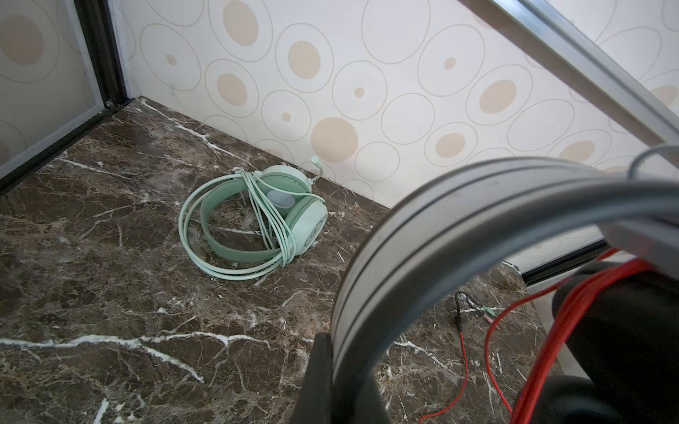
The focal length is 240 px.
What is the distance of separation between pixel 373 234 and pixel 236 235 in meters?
0.383

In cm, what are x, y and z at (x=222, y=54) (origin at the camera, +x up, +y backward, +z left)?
(26.5, -42.6, 20.4)

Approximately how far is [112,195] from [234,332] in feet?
0.879

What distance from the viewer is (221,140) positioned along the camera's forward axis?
20.12 inches

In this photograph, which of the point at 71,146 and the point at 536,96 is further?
the point at 536,96

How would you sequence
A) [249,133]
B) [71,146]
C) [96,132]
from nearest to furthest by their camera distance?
[71,146] < [96,132] < [249,133]

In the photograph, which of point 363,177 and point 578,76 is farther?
point 363,177

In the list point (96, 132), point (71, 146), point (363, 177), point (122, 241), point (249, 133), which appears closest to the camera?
point (122, 241)

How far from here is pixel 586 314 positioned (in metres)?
0.119

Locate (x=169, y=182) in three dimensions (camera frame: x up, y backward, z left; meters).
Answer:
(0.047, -0.409, 0.287)

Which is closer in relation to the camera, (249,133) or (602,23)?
(602,23)

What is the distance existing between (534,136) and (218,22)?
61.4cm

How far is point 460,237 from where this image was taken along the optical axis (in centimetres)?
5.0

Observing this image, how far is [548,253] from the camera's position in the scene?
2.346 ft

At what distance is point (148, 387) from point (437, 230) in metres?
0.365

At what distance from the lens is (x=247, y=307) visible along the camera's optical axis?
356mm

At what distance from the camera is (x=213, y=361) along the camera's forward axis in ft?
1.000

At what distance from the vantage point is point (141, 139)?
429mm

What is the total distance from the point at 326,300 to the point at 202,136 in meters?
0.399

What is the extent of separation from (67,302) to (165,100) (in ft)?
1.262

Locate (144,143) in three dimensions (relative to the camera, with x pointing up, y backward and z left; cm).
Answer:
(11.6, -42.7, 34.6)

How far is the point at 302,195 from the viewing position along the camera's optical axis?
407 millimetres

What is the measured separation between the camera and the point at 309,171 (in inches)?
23.00
